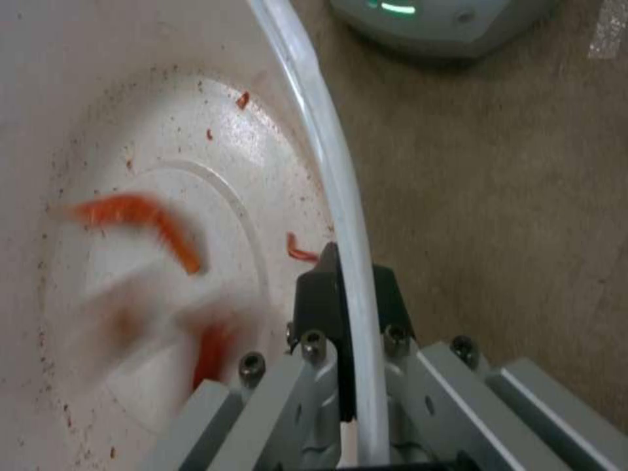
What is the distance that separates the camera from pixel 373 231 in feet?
2.422

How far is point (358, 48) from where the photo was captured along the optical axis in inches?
28.81

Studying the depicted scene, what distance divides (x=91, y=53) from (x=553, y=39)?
755 millimetres

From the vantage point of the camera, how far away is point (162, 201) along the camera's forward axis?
0.204 meters

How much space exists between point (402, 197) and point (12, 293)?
0.650m

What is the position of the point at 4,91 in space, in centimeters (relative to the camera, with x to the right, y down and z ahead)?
(-16.9, -6.0, 17.3)

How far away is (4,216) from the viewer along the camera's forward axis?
0.623 feet

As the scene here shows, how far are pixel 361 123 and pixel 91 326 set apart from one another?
25.02 inches

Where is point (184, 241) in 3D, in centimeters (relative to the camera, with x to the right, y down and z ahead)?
(-8.2, 0.2, 20.1)

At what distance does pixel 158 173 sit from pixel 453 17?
0.506 metres

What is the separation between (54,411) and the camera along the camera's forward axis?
0.202 m

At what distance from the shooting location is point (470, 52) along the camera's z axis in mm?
594

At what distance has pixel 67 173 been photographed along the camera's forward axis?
8.12 inches

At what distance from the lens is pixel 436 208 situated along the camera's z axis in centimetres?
68.8

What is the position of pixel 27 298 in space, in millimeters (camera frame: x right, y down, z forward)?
(-185, 30, 203)

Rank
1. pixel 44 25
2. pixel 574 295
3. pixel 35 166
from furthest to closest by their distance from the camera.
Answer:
pixel 574 295, pixel 35 166, pixel 44 25

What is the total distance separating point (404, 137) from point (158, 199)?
1.975ft

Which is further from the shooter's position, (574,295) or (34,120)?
(574,295)

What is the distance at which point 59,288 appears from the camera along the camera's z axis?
0.694 ft

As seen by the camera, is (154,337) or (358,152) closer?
(154,337)

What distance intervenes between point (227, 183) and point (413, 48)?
0.557 m

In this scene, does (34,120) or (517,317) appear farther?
(517,317)

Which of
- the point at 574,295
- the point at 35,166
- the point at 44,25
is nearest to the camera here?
the point at 44,25
